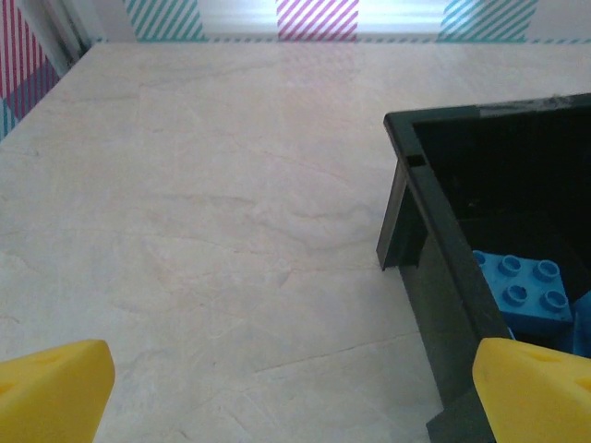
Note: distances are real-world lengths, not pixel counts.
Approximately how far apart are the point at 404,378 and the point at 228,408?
83 mm

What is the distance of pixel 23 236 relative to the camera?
0.237 meters

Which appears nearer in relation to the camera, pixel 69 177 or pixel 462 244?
pixel 462 244

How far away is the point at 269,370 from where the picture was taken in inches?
6.91

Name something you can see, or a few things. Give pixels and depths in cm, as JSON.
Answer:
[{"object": "blue lego", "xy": [526, 291], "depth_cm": 16.6}]

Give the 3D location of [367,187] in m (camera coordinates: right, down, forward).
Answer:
(0.053, -0.024, 0.248)

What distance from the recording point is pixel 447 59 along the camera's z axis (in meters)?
0.347

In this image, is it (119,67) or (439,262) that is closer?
(439,262)

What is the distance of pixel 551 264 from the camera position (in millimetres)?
172

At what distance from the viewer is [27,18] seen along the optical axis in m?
0.395

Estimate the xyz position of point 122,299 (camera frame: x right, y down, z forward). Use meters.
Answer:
(-0.095, 0.044, 0.204)

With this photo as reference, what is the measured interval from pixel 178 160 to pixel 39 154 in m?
0.120

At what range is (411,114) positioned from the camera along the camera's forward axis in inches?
6.57

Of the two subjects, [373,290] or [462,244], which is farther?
[373,290]

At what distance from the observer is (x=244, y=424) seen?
161 mm

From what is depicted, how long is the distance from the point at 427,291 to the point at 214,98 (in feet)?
0.836

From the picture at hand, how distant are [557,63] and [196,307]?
38.1cm

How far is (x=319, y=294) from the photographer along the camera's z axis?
0.654ft
